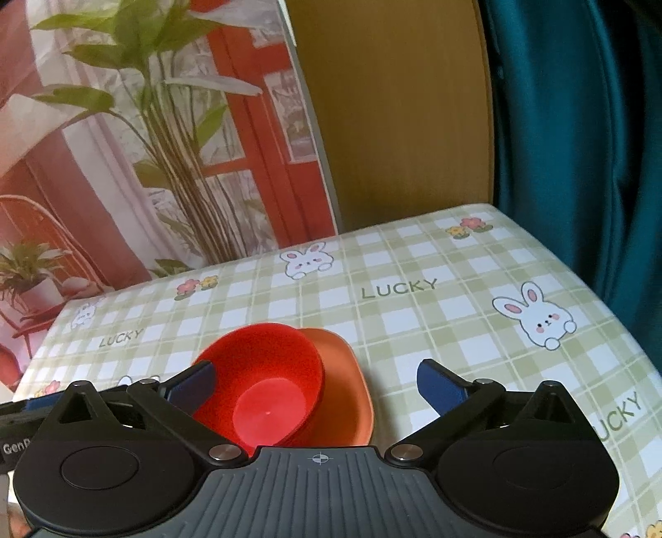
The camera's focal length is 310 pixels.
What's the camera's distance to point (402, 246)? Answer in centimeters.
43.5 centimetres
What's the camera's distance to point (568, 220)? Answer in centimeters.
35.9 centimetres
What's the camera's distance to point (112, 329)? Answer in centimeters.
43.5 centimetres
What's the camera's distance to point (259, 383)? Answer in centimeters.
25.3 centimetres
What's the camera's distance to point (245, 279)? Answer in centimeters.
46.1 centimetres
What's the camera's distance to point (451, 208)? Answer in centimeters.
50.1 centimetres
Point (281, 130) is less than 33 centimetres from camera, true? Write 1 for yes and 0 for no.
0
